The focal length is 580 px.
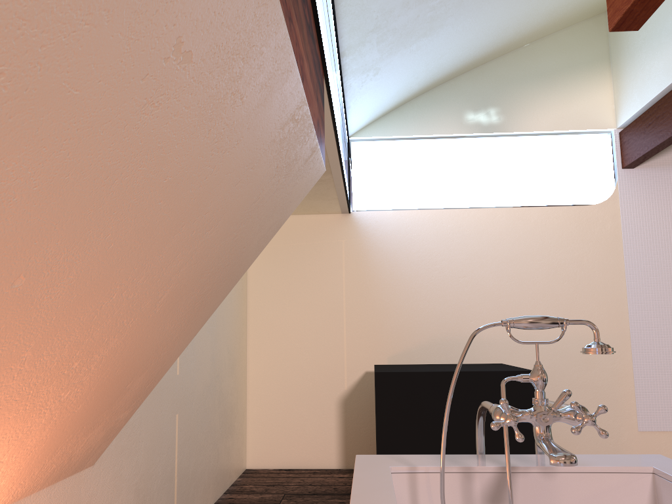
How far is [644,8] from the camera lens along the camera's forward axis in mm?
1945

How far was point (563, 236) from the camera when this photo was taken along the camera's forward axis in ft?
14.3

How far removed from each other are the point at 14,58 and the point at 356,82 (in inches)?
130

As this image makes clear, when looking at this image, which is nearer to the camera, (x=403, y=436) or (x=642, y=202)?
(x=403, y=436)

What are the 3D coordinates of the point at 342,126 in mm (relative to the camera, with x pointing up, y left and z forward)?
(1091, -51, 4277)

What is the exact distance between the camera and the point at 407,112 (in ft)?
15.1

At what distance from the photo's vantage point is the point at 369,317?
438 centimetres

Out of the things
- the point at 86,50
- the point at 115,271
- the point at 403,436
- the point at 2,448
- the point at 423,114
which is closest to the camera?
the point at 86,50

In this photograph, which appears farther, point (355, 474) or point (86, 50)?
point (355, 474)

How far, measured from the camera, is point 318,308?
441 centimetres

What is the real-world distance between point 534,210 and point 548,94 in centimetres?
95

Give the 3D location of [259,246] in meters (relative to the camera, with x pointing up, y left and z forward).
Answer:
(0.10, 0.25, 1.93)

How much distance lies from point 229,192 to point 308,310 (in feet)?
10.0

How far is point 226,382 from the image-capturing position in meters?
3.77

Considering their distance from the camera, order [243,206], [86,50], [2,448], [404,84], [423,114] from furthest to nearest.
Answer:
[423,114], [404,84], [243,206], [2,448], [86,50]

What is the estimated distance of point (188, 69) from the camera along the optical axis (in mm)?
908

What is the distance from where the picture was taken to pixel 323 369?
436 centimetres

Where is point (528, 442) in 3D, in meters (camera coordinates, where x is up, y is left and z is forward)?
(-0.91, -1.04, 3.15)

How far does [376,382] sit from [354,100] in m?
1.94

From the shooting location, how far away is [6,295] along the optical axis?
2.89ft

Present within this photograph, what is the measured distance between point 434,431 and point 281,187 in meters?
1.98

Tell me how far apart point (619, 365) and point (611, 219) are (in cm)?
109

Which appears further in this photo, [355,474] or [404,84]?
[404,84]
